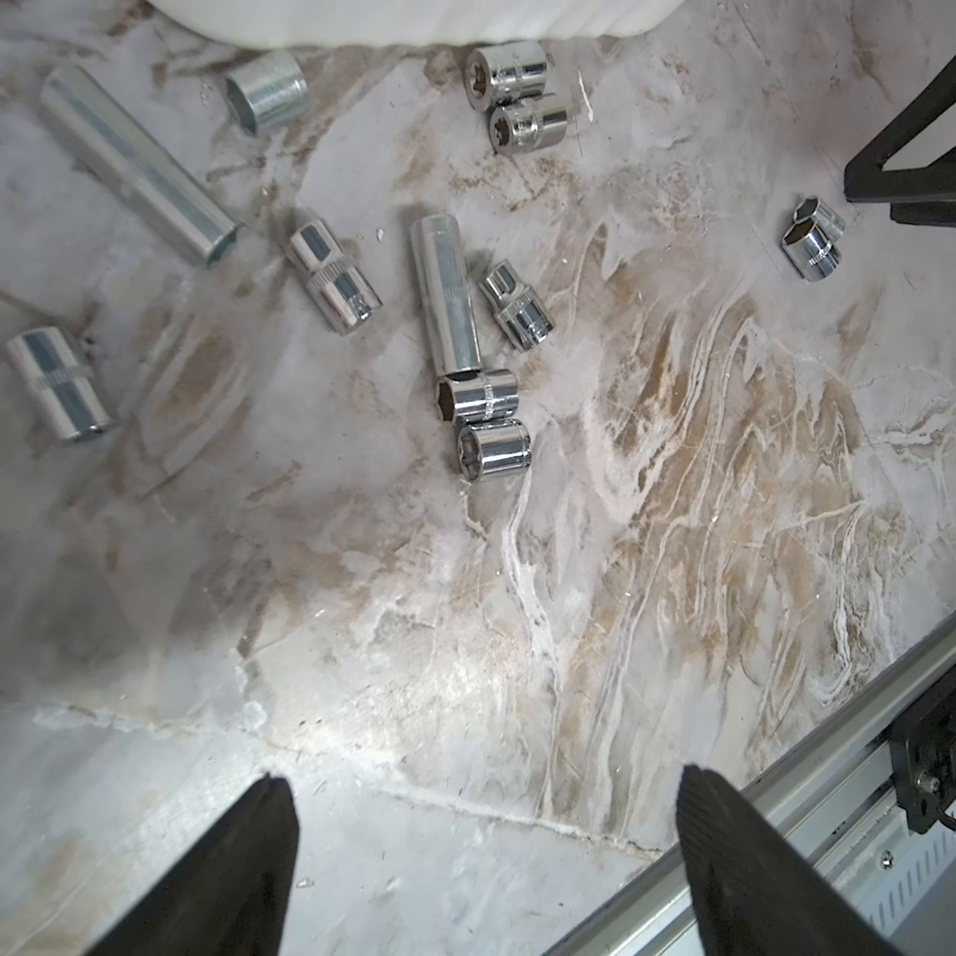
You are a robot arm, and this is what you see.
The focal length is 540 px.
sideways alignment to the long socket at (101, 134) (cm; positive means right) = -9.6
the short socket at (505, 71) fingertip range (cm) = 20.8
forward end effector travel left to the long socket at (101, 134) (cm) = 9.5
